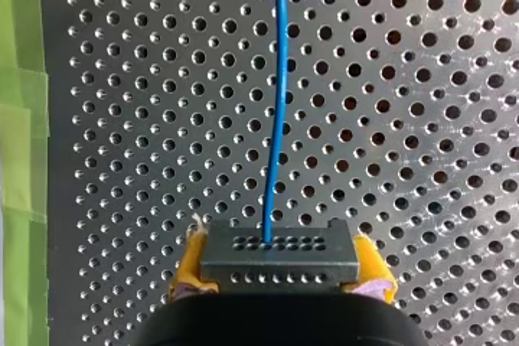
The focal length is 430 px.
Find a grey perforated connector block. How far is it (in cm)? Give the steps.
Position in the image: (306, 263)
Edge pixels: (202, 257), (355, 255)
Size in the image = √((355 − 202)² + (257 − 255)²) = 153 px
Real size ≈ 3.8 cm
Distance = focal length × real size ÷ size in the image = 430 × 3.8 ÷ 153 = 10.7 cm
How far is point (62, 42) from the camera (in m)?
0.30
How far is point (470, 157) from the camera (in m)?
0.27
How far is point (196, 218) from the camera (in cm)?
31.1
